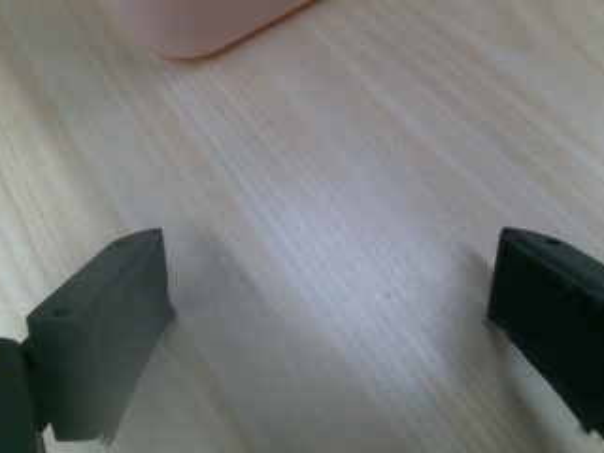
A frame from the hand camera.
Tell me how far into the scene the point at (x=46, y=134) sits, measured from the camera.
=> Its depth is about 11.9cm.
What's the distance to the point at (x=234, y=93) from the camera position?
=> Looks like 12.4cm.
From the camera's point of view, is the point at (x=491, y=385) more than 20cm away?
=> no
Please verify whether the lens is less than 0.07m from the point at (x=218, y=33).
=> no
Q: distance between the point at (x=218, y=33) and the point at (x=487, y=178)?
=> Roughly 9.3cm.
